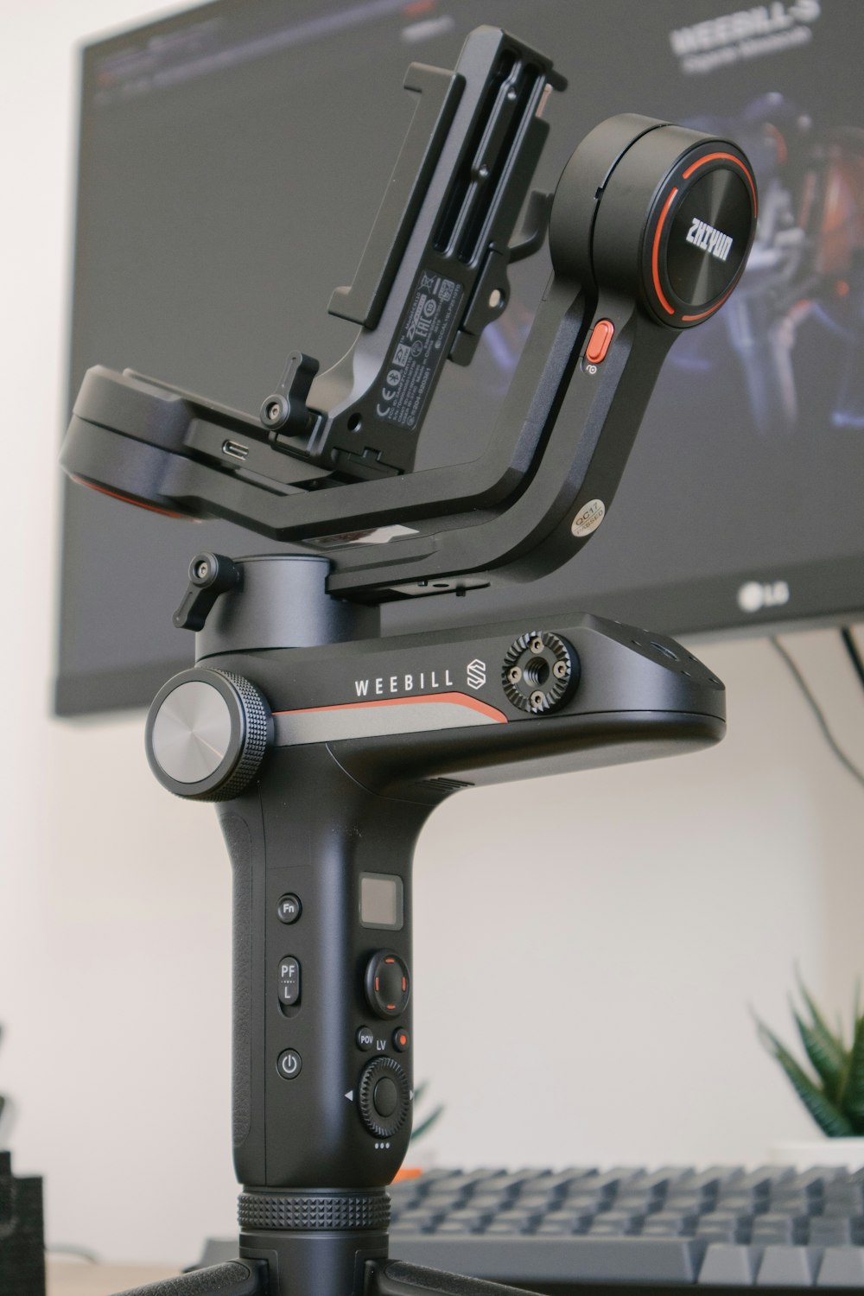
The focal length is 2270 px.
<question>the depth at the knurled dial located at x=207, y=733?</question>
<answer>About 60.1 centimeters.</answer>
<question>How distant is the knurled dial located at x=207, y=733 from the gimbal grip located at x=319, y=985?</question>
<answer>About 7.3 centimeters.</answer>
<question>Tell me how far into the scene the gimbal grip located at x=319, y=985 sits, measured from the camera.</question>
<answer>About 58.4 centimeters.</answer>
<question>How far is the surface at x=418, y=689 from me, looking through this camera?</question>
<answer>About 58.6 centimeters.</answer>
